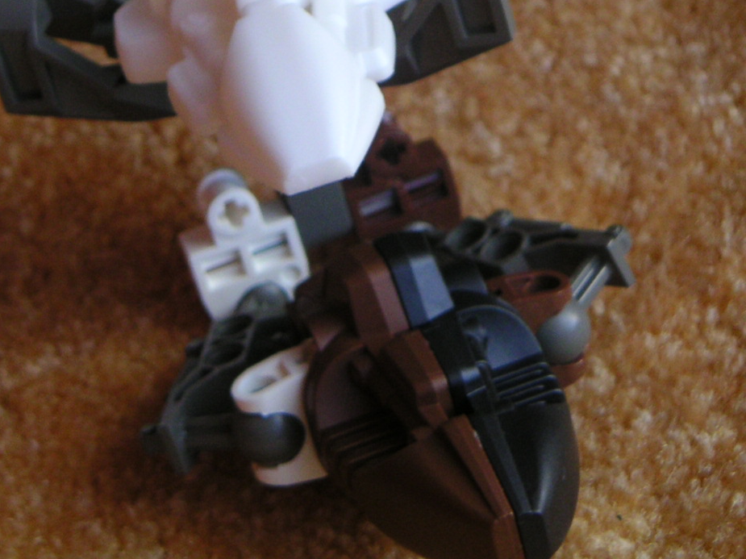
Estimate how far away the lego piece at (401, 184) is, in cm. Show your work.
Edges: (385, 112), (385, 234)
True size ≈ 2.1 cm
Size in the image = 234 − 112 = 122 px
Focal length ≈ 2980 px
Depth = focal length × true size ÷ size in the image = 2980 × 2.1 ÷ 122 = 51.3 cm
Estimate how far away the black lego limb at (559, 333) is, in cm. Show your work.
Edges: (463, 220), (583, 352)
True size ≈ 3.2 cm
Size in the image = √((583 − 463)² + (352 − 220)²) = 178 px
Depth = focal length × true size ÷ size in the image = 2980 × 3.2 ÷ 178 = 53.6 cm
